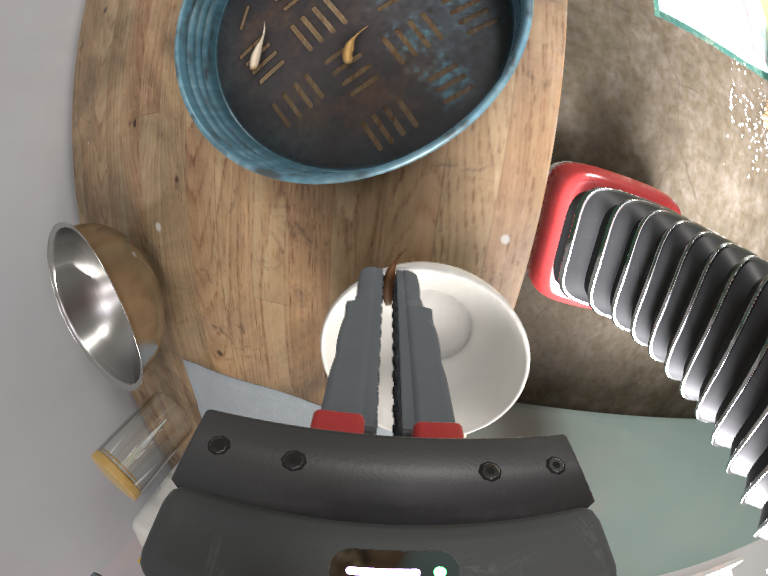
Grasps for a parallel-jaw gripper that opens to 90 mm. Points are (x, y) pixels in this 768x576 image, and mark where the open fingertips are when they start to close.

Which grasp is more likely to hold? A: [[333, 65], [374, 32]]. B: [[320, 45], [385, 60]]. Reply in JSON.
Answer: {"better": "B", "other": "slips"}

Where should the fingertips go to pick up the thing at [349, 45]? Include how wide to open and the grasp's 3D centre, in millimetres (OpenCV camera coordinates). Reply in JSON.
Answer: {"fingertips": [[330, 45], [375, 53]], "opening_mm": 37, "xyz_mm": [-24, -178, 197]}

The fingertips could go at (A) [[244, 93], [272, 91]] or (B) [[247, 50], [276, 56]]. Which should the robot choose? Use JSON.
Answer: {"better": "B", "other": "misses"}

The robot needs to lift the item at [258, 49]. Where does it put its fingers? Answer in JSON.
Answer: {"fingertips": [[246, 53], [274, 52]]}

